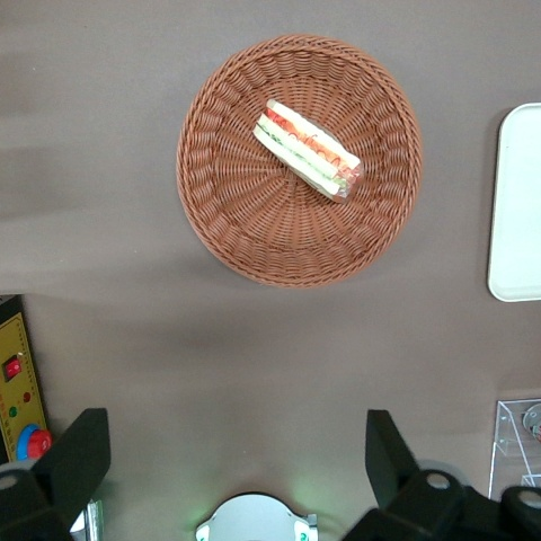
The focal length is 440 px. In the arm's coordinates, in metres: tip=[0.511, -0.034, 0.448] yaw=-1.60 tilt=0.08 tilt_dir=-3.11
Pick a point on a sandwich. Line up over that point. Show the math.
Sandwich: at (307, 150)
Where the gripper would land: (260, 236)
Gap right in the picture ~ 0.054 m
Gap up in the picture ~ 0.107 m
Picture right, in the arm's axes = (cos(yaw), sin(yaw)) = (cos(-1.60), sin(-1.60)) = (-0.029, -1.000)
Picture up, in the arm's axes = (-sin(yaw), cos(yaw)) = (1.000, -0.029)
Move = gap right * picture right + gap up * picture up = 0.054 * (-0.029, -1.000) + 0.107 * (1.000, -0.029) = (0.105, -0.057) m
Target = tip + move = (0.511, -0.034) + (0.105, -0.057) = (0.616, -0.091) m
Distance to move = sqrt(0.105**2 + (-0.057)**2) = 0.119 m
Already lined up (within 0.02 m)? 0.119 >= 0.02, so no
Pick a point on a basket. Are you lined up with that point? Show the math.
Basket: at (249, 225)
Where the gripper would land: (260, 236)
Gap right in the picture ~ -0.014 m
Gap up in the picture ~ 0.014 m
Picture right, in the arm's axes = (cos(yaw), sin(yaw)) = (cos(-1.60), sin(-1.60)) = (-0.029, -1.000)
Picture up, in the arm's axes = (-sin(yaw), cos(yaw)) = (1.000, -0.029)
Move = gap right * picture right + gap up * picture up = -0.014 * (-0.029, -1.000) + 0.014 * (1.000, -0.029) = (0.014, 0.014) m
Target = tip + move = (0.511, -0.034) + (0.014, 0.014) = (0.525, -0.020) m
Distance to move = sqrt(0.014**2 + 0.014**2) = 0.01980 m
Lined up (within 0.02 m)? 0.01980 < 0.02, so yes
